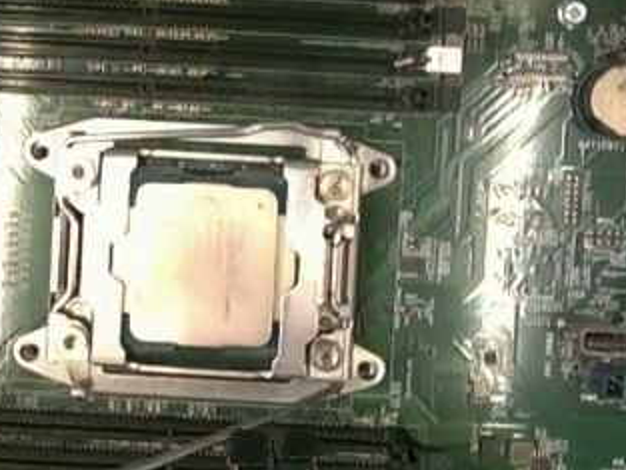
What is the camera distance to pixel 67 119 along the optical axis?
212mm

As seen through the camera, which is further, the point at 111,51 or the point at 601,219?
the point at 601,219

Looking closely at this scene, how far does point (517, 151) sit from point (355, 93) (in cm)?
4.9

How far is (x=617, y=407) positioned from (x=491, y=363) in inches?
1.51

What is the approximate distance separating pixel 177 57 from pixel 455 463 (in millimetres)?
137

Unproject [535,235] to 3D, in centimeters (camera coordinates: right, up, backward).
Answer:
(6.1, 0.0, -23.1)

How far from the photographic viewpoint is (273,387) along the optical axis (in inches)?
8.82

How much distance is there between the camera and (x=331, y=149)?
0.219m

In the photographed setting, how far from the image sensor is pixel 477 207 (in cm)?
22.8

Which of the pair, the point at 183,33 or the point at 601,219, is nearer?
the point at 183,33

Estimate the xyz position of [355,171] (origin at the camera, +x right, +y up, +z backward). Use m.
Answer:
(0.011, 0.018, -0.218)

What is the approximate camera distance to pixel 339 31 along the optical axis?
21.6 cm

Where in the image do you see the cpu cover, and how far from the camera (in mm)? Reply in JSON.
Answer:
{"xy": [343, 253], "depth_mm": 219}

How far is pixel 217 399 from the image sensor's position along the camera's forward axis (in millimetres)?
224

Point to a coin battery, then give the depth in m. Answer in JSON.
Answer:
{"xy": [621, 93], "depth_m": 0.224}

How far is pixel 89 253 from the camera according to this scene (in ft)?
0.691

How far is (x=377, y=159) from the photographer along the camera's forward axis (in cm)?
22.3

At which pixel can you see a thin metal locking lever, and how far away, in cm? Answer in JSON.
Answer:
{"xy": [147, 465], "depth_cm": 22.0}

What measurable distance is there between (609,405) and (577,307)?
0.096 feet
